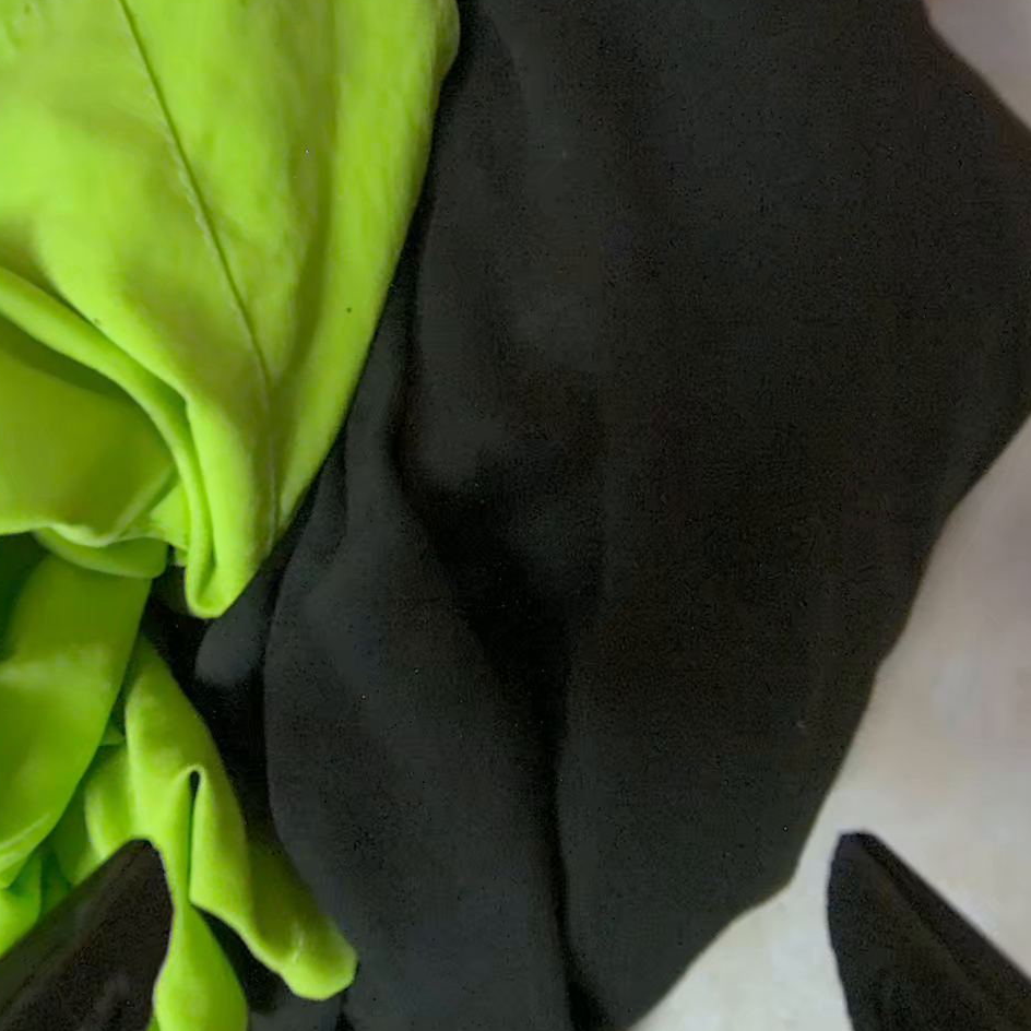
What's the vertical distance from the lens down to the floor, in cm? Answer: 15.7
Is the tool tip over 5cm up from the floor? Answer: Yes.
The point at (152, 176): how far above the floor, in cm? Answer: 10.9
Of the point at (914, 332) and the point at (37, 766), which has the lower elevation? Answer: point at (914, 332)
